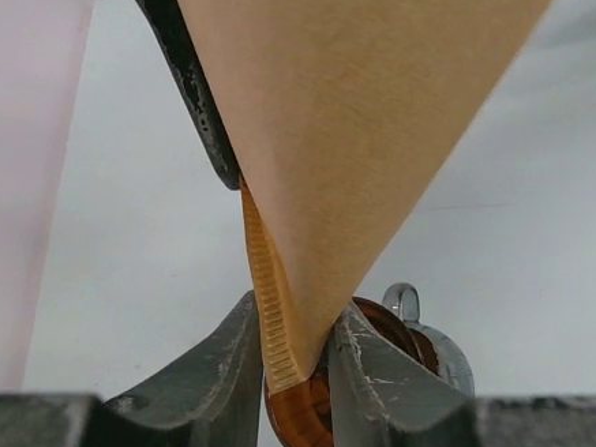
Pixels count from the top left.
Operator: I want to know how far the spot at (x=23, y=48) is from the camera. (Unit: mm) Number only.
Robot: 761
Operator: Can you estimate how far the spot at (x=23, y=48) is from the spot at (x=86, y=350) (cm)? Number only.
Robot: 44.0
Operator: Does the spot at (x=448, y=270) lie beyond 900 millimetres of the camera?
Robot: No.
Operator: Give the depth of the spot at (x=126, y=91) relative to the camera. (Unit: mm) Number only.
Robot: 766
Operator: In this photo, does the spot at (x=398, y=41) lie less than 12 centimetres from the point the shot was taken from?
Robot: Yes.
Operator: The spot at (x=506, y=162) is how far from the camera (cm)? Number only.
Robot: 48.5
